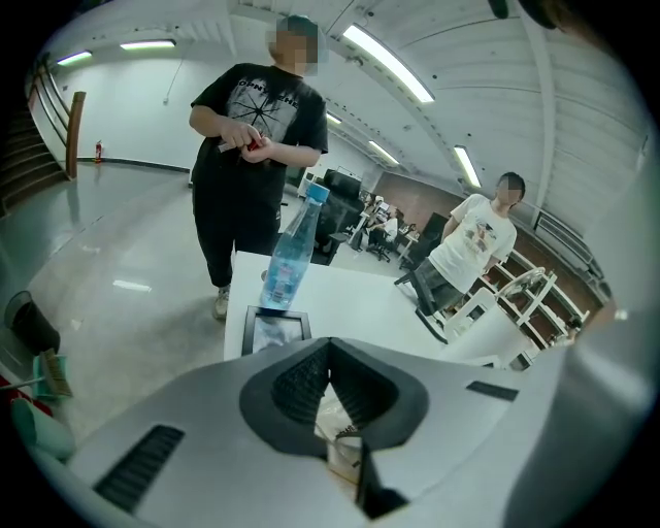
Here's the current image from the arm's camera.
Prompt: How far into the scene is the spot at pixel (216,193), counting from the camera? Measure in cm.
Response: 47.9 centimeters

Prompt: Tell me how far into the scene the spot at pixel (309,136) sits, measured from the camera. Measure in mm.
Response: 498 millimeters

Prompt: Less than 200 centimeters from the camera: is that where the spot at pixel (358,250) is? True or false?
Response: false

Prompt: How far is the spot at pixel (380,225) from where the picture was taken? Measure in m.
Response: 3.279 meters

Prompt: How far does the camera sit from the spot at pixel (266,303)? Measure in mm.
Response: 276 millimeters

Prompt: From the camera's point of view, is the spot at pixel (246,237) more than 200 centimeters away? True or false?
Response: false

